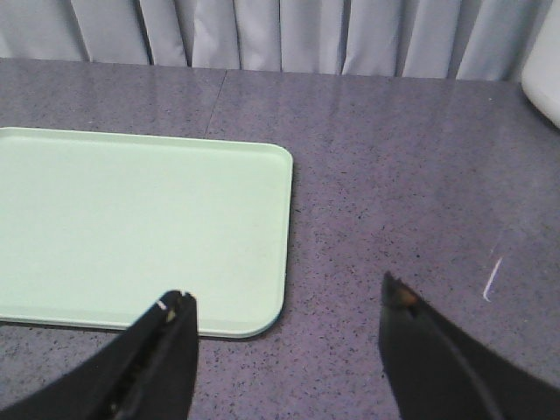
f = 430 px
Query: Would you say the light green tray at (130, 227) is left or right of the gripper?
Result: left
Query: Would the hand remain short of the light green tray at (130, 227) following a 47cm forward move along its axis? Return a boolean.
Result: false
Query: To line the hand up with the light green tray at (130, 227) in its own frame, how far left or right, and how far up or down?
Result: left: 14.6cm / down: 10.0cm
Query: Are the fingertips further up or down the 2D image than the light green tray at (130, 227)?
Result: down
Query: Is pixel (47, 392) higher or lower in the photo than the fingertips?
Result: lower
